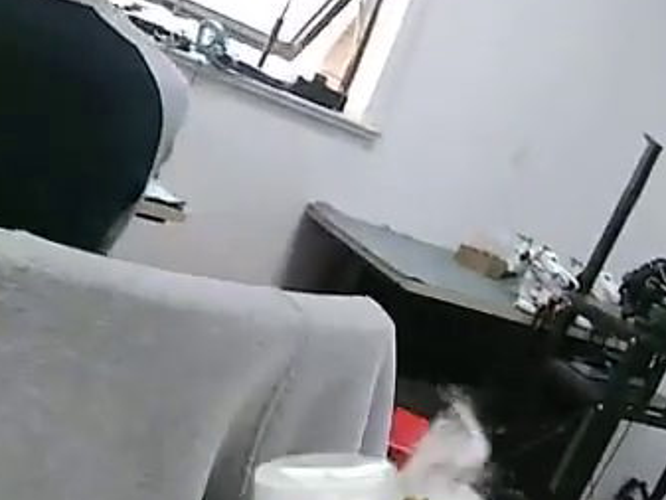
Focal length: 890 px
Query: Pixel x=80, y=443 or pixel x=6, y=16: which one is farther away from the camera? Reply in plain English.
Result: The farther one is pixel x=6, y=16.
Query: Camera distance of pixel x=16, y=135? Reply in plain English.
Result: The camera is 728 millimeters from pixel x=16, y=135.
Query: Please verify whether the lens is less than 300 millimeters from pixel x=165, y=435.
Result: no
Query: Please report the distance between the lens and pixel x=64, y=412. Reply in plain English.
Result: The depth is 528 millimeters.
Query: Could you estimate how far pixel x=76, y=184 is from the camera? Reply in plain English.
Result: I'd estimate 766 millimeters.
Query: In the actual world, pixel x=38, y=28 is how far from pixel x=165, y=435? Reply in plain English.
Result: approx 345 millimeters
